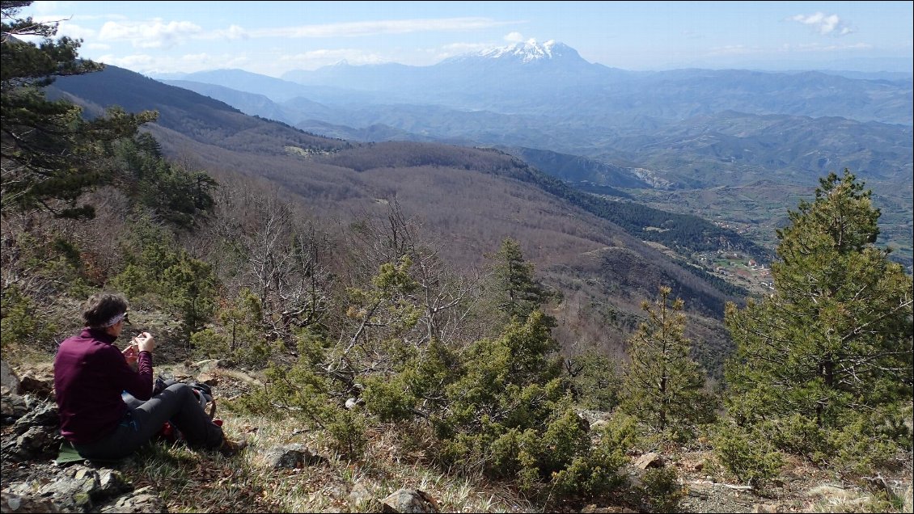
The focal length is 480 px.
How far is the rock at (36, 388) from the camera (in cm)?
482.4
